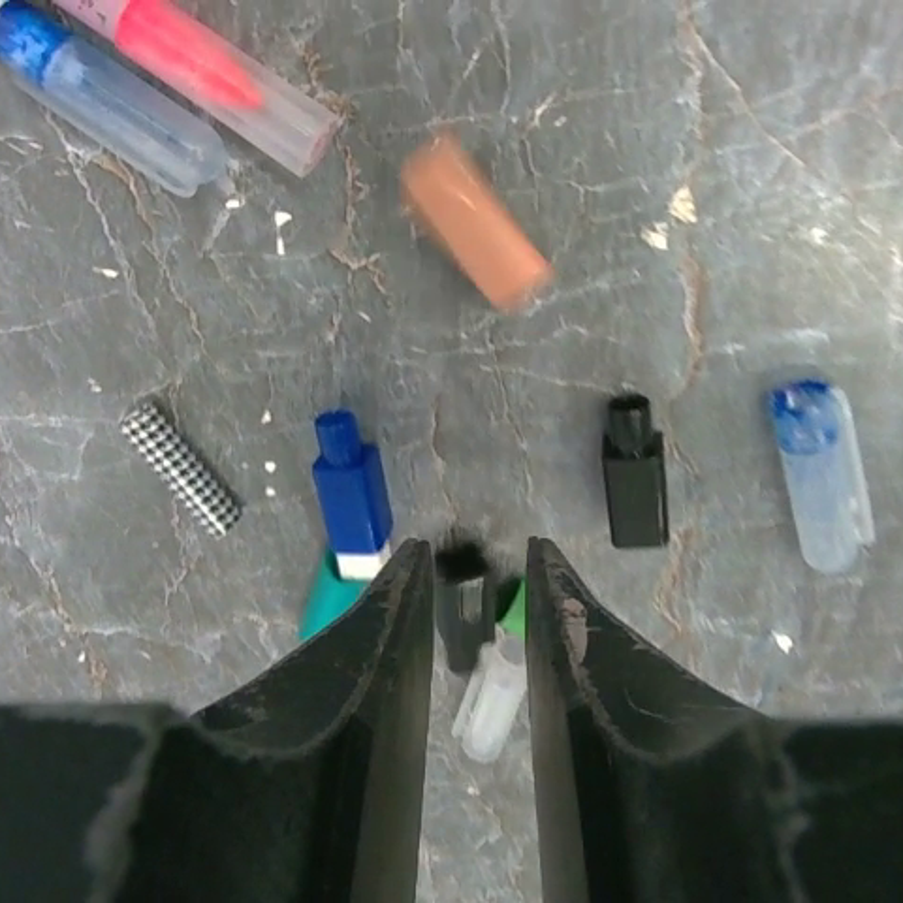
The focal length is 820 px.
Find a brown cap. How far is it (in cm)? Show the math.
Location: (456, 205)
Endpoints: (417, 151), (528, 303)
Size in pixels = sqrt((528 - 417)^2 + (303 - 151)^2) = 188 px
Actual size ≈ 3.4 cm
Depth = focal length * actual size / size in pixels = 820 * 3.4 / 188 = 14.8 cm
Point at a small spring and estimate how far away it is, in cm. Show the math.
Location: (157, 441)
Endpoints: (133, 409), (231, 526)
Size in pixels = sqrt((231 - 133)^2 + (526 - 409)^2) = 153 px
Actual size ≈ 3.5 cm
Depth = focal length * actual size / size in pixels = 820 * 3.5 / 153 = 18.8 cm
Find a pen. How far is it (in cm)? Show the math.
Location: (74, 79)
Endpoints: (57, 113), (100, 51)
Size in pixels = sqrt((100 - 57)^2 + (113 - 51)^2) = 75 px
Actual size ≈ 1.4 cm
Depth = focal length * actual size / size in pixels = 820 * 1.4 / 75 = 15.3 cm
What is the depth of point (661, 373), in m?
0.168
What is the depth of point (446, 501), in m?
0.193
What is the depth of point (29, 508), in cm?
21.5
